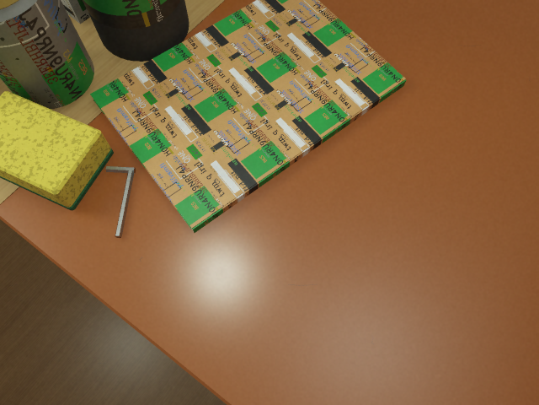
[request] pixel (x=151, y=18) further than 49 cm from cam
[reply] no
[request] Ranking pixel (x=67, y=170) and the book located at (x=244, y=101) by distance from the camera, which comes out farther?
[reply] the book located at (x=244, y=101)
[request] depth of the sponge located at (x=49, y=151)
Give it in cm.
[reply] about 33.7 cm
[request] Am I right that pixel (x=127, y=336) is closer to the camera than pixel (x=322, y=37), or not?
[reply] no
